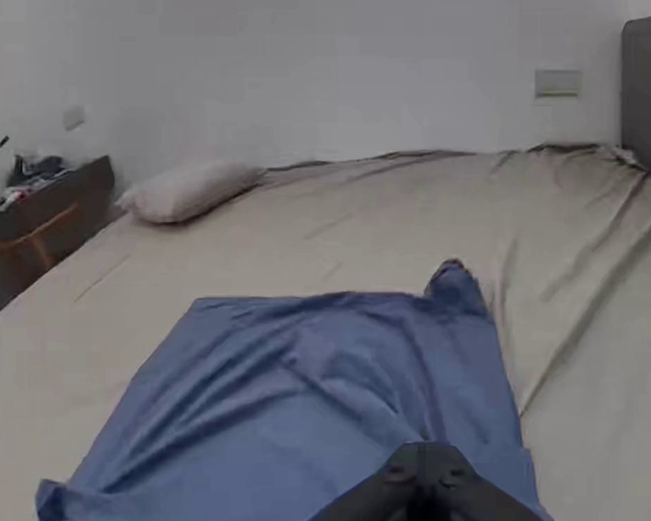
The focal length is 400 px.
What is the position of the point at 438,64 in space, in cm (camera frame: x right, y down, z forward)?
(36.6, -70.6, 127.2)

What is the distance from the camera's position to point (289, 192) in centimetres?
128.7

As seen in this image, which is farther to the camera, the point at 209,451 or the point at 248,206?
the point at 248,206

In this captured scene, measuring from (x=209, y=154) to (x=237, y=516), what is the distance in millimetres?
1580

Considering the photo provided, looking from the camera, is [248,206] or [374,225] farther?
[248,206]

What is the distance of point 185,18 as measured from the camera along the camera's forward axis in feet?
4.659

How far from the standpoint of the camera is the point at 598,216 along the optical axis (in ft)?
2.359

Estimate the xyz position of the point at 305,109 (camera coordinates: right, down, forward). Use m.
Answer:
(-0.096, -0.578, 1.486)

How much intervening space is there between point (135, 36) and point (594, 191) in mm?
1874

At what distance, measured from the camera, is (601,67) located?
107.9 centimetres

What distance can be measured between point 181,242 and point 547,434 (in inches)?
39.79

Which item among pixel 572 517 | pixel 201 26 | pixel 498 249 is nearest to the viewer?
pixel 572 517

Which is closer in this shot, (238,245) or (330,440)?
(330,440)

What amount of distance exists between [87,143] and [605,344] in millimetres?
2271

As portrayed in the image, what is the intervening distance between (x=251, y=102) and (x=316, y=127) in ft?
0.945

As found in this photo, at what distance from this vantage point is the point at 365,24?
4.181 ft

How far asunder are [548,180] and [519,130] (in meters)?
0.424

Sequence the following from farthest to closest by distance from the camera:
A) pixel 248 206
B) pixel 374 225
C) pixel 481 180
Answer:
pixel 248 206 → pixel 481 180 → pixel 374 225

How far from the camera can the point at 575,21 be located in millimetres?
1037

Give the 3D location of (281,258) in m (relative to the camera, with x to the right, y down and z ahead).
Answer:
(-0.092, -0.004, 0.836)

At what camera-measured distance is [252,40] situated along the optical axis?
1.404 metres

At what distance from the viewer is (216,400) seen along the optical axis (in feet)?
1.627

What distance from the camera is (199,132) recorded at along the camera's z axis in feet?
5.412
